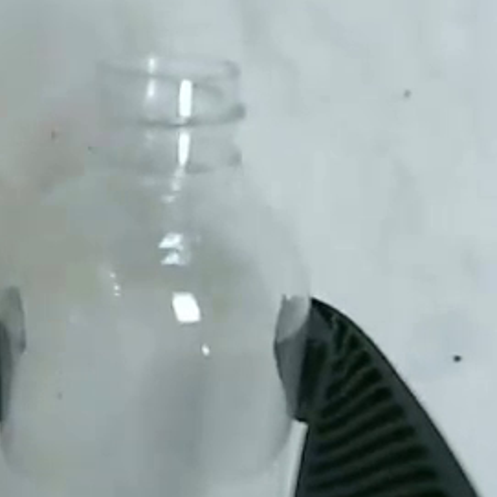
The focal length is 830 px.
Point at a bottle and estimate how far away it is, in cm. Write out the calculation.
Location: (151, 307)
Edges: (0, 365), (298, 365)
Apparent size = 298 − 0 = 298 px
Physical size ≈ 4.5 cm
Depth = focal length × physical size ÷ apparent size = 830 × 4.5 ÷ 298 = 12.5 cm
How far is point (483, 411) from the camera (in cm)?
14.0
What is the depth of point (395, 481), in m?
0.094
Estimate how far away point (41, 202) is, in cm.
12.9
